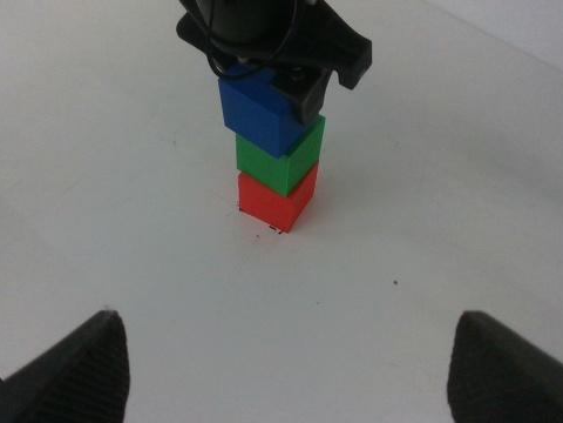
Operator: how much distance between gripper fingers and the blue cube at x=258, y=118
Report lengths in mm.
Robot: 242
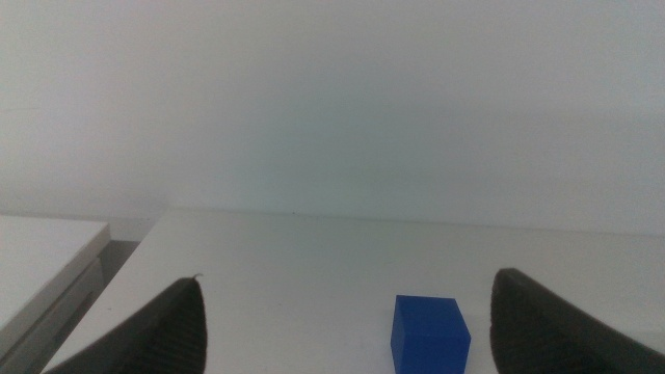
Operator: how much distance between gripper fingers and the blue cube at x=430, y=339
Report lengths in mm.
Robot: 253
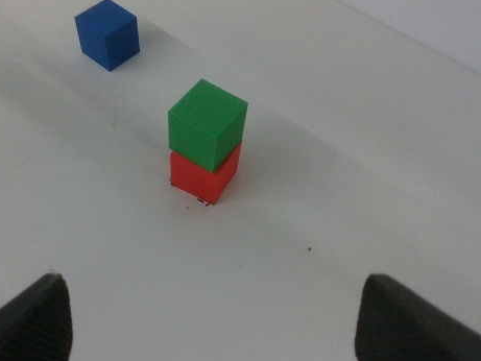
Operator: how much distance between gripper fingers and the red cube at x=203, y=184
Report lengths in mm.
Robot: 329
